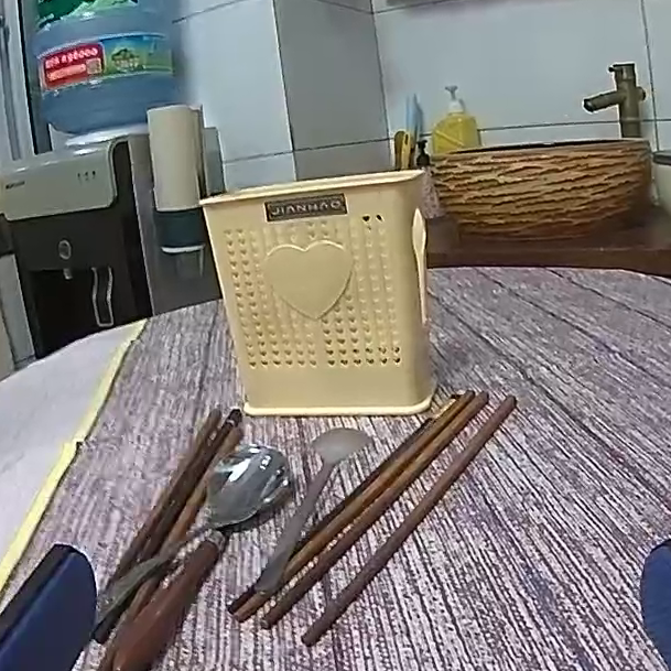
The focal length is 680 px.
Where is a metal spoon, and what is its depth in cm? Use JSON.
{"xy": [335, 444], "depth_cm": 39.9}
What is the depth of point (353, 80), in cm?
131.8
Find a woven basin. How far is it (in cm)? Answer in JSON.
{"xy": [525, 191], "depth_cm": 97.0}
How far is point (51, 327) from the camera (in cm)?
117.6
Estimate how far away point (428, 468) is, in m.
0.372
